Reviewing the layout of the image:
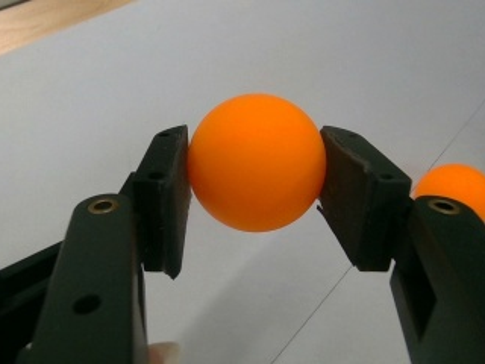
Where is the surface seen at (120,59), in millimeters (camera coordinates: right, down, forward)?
(-101, -101, 268)

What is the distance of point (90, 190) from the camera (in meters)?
0.198

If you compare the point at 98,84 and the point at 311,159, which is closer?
the point at 311,159

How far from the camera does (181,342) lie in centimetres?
15.7

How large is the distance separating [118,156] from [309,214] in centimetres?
12.8

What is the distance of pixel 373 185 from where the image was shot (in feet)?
0.264

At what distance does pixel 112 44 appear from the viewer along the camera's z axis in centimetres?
27.8

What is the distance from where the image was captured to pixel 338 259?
0.189m

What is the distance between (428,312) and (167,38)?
0.287 meters

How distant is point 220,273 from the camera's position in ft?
0.582

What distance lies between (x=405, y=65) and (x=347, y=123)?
0.336 ft

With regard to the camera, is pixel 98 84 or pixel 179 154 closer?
pixel 179 154

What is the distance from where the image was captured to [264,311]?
16.9cm

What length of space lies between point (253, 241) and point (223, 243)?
1.7 centimetres

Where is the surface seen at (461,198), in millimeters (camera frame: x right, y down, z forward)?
(118, 9, 180)

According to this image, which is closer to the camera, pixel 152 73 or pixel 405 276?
pixel 405 276

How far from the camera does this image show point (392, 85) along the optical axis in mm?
280
